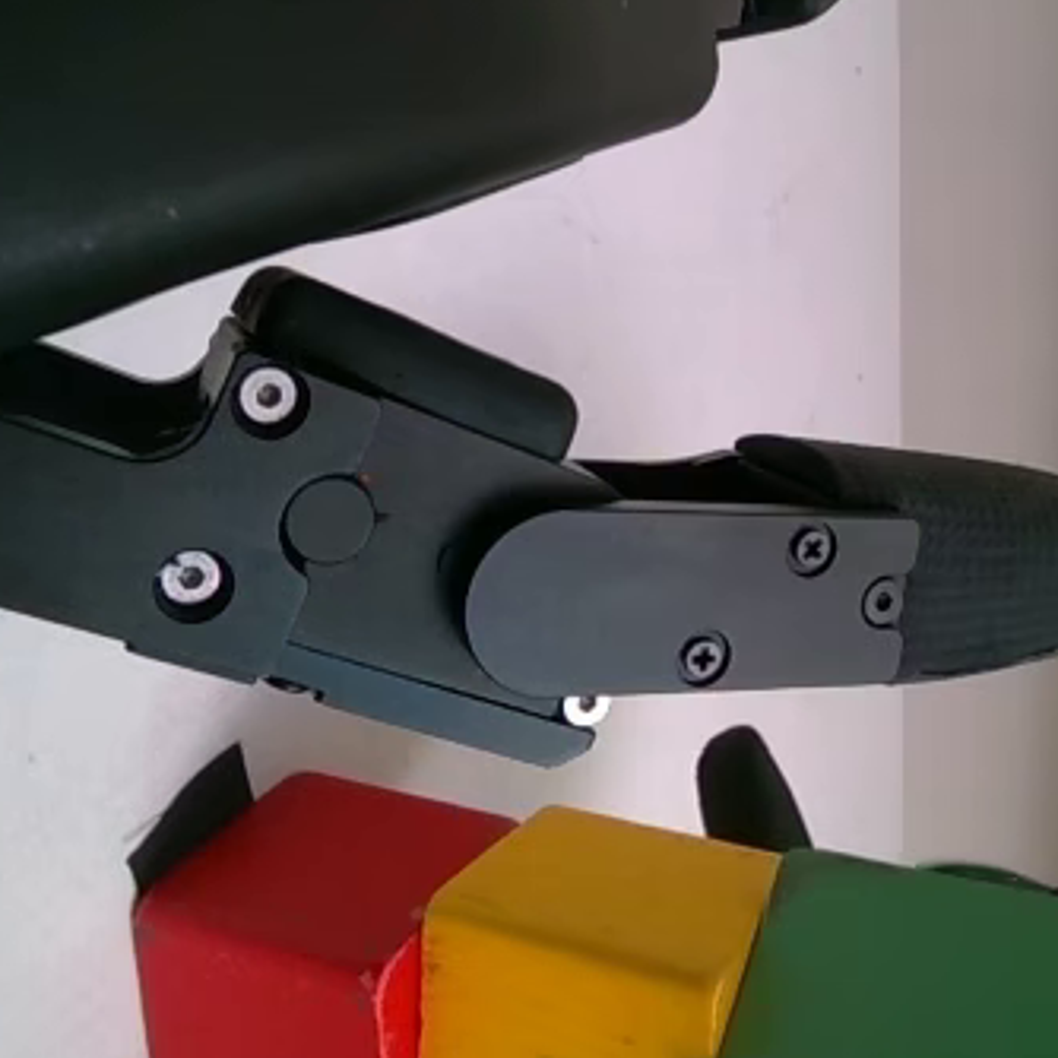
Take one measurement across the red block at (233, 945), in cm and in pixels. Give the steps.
Physical size ~ 4.8 cm
Endpoints: (134, 915), (418, 1002)
Size in pixels = sqrt((418 - 134)**2 + (1002 - 915)**2) = 297 px
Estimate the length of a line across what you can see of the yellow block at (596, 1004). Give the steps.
Physical size ~ 4.6 cm
Endpoints: (425, 966), (722, 1032)
Size in pixels = sqrt((722 - 425)**2 + (1032 - 966)**2) = 304 px
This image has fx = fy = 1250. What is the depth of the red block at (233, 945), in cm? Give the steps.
Depth = focal length * physical size / size in pixels = 1250 * 4.8 / 297 = 20.2 cm
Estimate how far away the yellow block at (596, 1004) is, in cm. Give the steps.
Depth = focal length * physical size / size in pixels = 1250 * 4.6 / 304 = 18.9 cm
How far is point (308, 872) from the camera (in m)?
0.200
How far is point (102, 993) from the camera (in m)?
0.191
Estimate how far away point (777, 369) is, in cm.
43.8
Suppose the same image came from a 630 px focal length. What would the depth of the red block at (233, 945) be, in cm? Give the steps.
Depth = focal length * physical size / size in pixels = 630 * 4.8 / 297 = 10.2 cm
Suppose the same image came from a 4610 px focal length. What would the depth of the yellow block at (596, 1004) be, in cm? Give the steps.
Depth = focal length * physical size / size in pixels = 4610 * 4.6 / 304 = 69.8 cm
